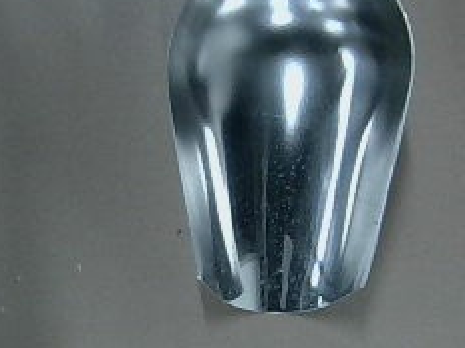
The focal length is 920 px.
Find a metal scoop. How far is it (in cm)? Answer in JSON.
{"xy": [291, 134], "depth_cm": 36.7}
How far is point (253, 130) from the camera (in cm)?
36.7
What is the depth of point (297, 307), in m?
0.379
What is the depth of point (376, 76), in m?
0.361
